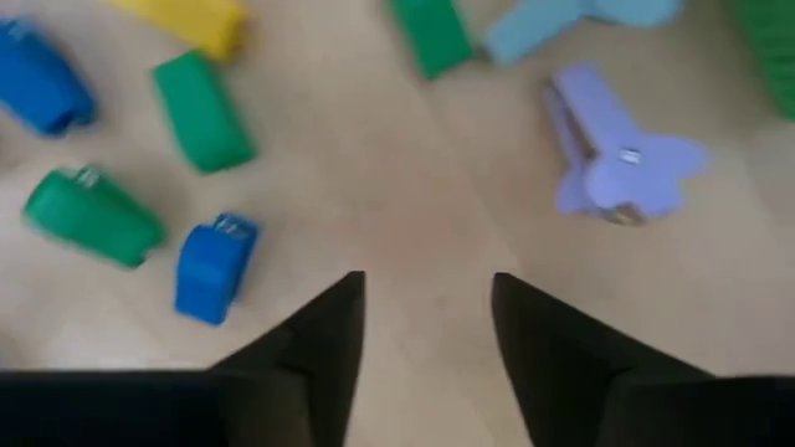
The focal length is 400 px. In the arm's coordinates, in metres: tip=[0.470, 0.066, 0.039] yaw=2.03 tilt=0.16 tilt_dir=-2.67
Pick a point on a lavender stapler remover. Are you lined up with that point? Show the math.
Lavender stapler remover: pixel (616, 162)
Spot straight below the gripper: (423, 246)
Gap right in the picture ≈ 0.054 m
Gap up in the picture ≈ 0.035 m
Picture right, in the arm's axes = (cos(yaw), sin(yaw)) = (cos(2.03), sin(2.03)) = (-0.443, 0.896)
Picture up, in the arm's axes = (-sin(yaw), cos(yaw)) = (-0.896, -0.443)
Move = gap right × picture right + gap up × picture up = 0.054 × (-0.443, 0.896) + 0.035 × (-0.896, -0.443) = (-0.055, 0.033) m
New position = tip + move = (0.470, 0.066) + (-0.055, 0.033) = (0.415, 0.099) m
Length of the move = √((-0.055)² + 0.033²) = 0.064 m
Lined up (within 0.02 m)? 0.064 ≥ 0.02, so no
